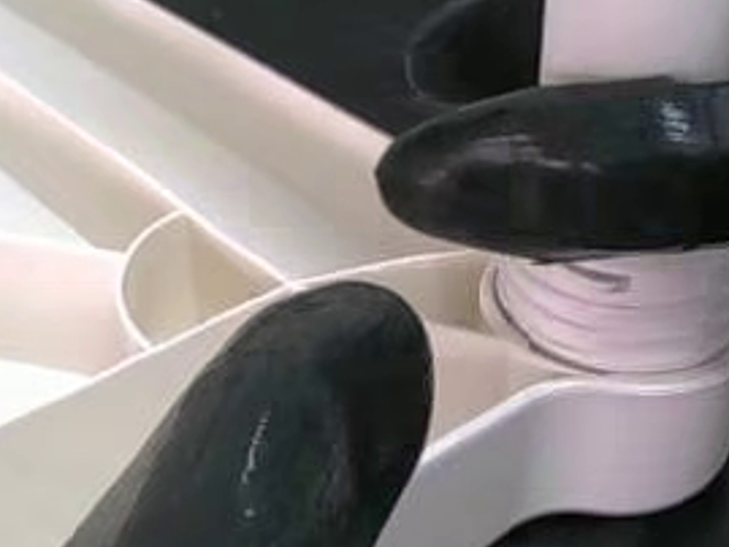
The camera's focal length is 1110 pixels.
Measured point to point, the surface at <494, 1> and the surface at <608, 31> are 51mm apart.
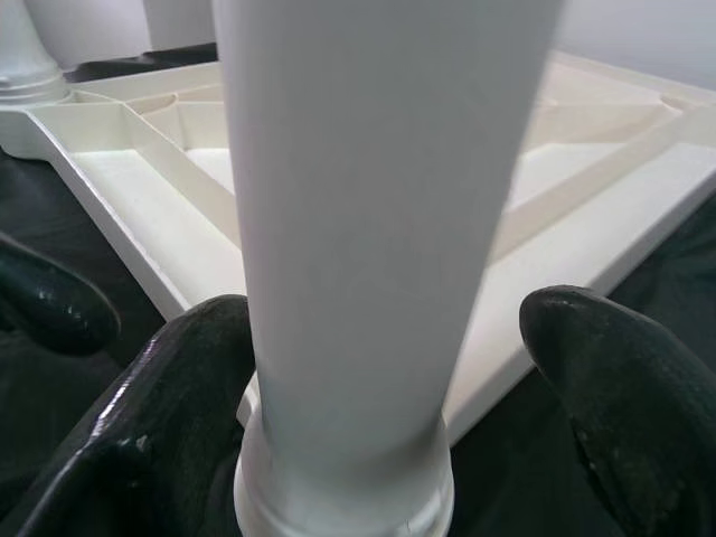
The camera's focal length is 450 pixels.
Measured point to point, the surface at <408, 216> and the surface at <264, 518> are 65mm apart.
